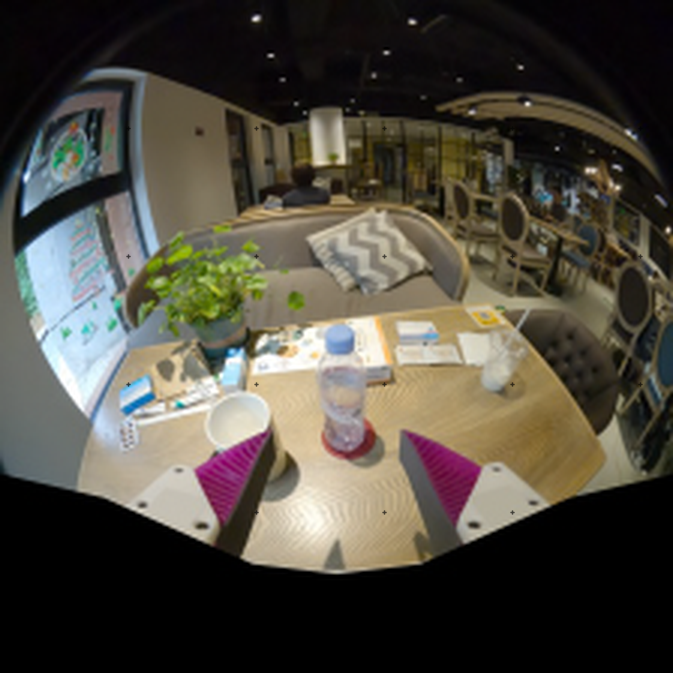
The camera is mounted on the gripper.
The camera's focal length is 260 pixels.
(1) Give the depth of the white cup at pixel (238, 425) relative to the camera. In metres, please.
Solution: About 0.33 m
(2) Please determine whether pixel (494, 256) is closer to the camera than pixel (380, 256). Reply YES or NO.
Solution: NO
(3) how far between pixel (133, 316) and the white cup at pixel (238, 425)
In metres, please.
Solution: About 1.22 m
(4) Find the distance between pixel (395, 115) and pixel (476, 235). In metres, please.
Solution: About 4.06 m
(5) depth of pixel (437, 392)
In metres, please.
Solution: About 0.48 m
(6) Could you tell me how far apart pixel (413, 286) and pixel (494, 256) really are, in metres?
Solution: About 2.65 m
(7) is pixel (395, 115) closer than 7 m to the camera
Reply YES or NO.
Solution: YES
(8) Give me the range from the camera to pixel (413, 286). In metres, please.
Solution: About 1.26 m
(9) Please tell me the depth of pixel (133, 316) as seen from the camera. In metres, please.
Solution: About 1.07 m
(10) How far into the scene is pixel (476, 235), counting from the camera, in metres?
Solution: About 2.59 m
